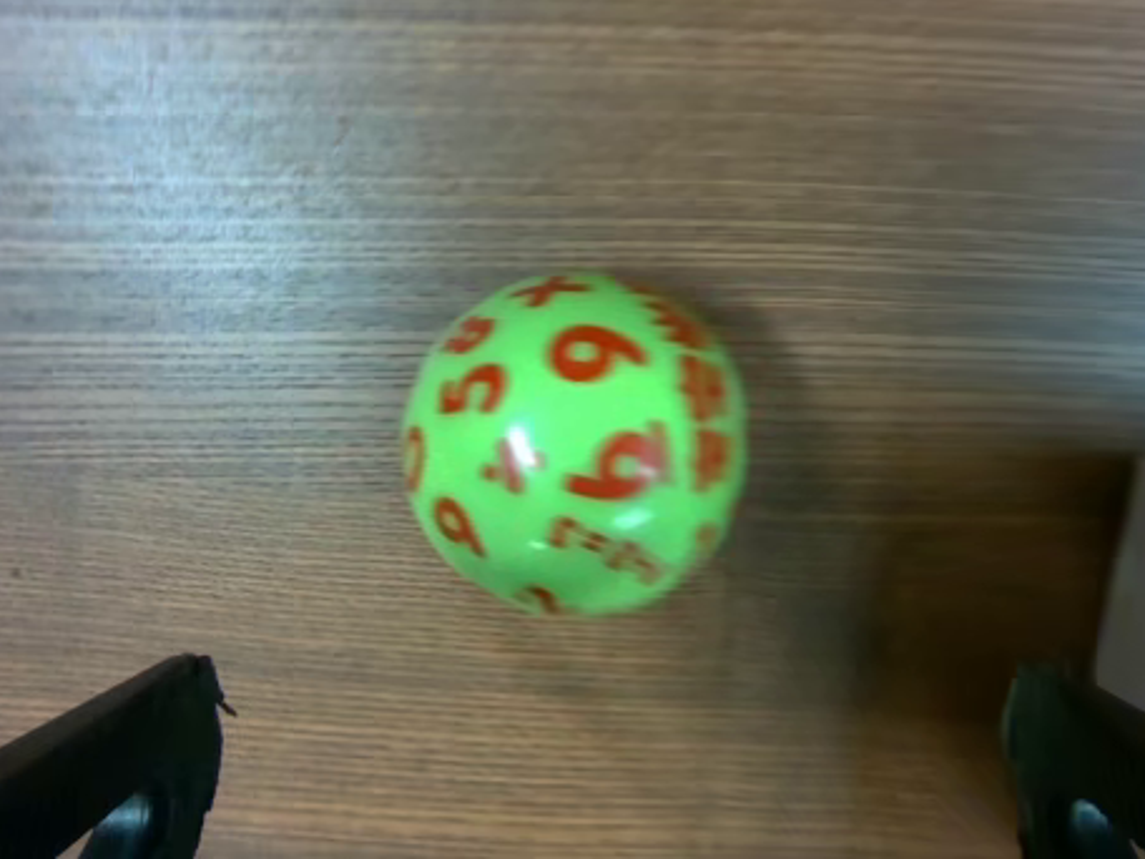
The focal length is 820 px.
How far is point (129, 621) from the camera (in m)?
0.204
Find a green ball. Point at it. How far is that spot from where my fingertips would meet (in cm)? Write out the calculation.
Where the fingertips would meet: at (608, 697), depth ≈ 9.5 cm
Green ball: at (578, 410), depth ≈ 13.0 cm
Forward = object depth - fingertip depth = 13.0 - 9.5 = 3.5 cm
Right of the fingertips ≈ -0.5 cm
Down from the fingertips ≈ -3.3 cm
Distance = sqrt(forward^2 + right^2 + down^2) = sqrt(3.5^2 + (-0.5)^2 + (-3.3)^2) = 4.8 cm
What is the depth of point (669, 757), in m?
0.215
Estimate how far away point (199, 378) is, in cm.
19.2
